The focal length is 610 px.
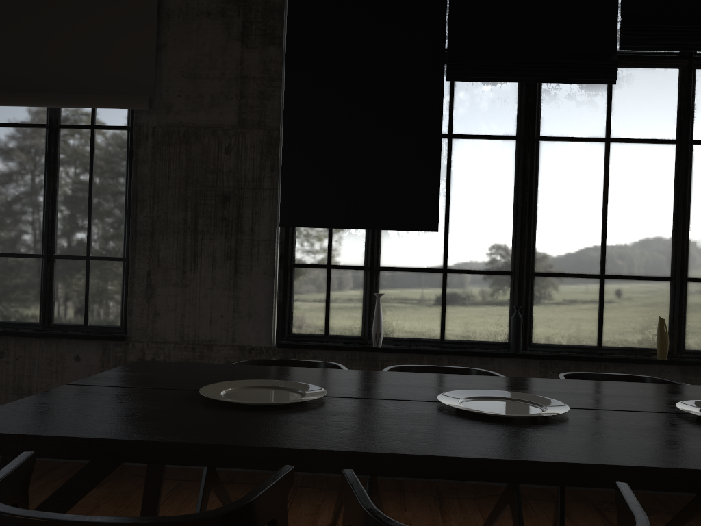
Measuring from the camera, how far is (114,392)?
2520mm

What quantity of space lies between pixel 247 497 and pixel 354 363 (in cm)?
320

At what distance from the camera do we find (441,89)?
458cm

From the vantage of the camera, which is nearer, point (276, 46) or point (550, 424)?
point (550, 424)

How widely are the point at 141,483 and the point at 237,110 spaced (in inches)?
112

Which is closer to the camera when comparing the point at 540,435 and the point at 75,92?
the point at 540,435

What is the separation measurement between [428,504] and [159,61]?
382 cm

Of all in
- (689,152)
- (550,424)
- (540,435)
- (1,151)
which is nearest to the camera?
(540,435)

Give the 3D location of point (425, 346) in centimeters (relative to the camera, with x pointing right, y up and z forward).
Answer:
(57, -49, 465)

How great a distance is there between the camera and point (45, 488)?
4.14m

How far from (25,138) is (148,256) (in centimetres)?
141

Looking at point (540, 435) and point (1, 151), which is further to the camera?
point (1, 151)

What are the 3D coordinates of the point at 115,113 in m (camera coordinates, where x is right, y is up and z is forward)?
(-1.86, 1.34, 4.80)

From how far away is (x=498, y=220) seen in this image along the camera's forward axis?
4.65m

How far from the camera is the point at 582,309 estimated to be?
4.62m

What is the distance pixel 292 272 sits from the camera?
4728 millimetres

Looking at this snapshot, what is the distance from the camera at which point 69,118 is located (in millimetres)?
4824

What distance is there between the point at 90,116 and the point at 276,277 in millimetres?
1963

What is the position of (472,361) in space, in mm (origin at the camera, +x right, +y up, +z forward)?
(919, -591, 4562)

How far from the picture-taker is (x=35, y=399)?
2.32m

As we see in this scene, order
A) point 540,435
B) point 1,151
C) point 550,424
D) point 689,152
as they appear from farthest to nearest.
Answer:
point 1,151
point 689,152
point 550,424
point 540,435

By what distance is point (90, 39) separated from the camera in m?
4.67

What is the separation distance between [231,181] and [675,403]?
3.33 m
